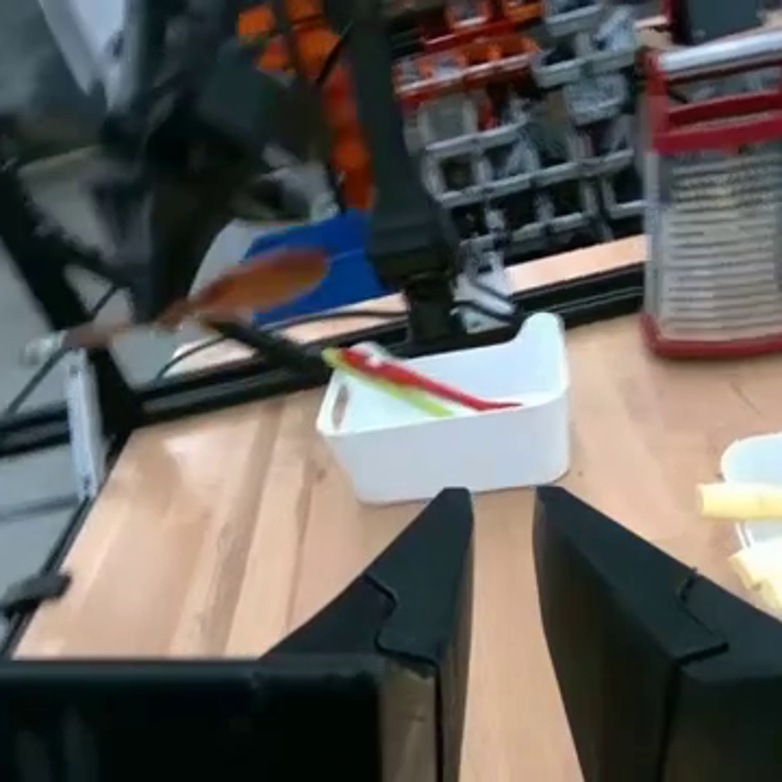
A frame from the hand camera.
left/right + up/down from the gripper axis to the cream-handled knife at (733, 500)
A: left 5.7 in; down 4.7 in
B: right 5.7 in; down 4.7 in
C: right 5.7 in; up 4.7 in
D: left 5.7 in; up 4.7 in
B: right 5.7 in; down 4.7 in
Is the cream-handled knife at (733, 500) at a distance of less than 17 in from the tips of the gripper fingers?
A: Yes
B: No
A: Yes
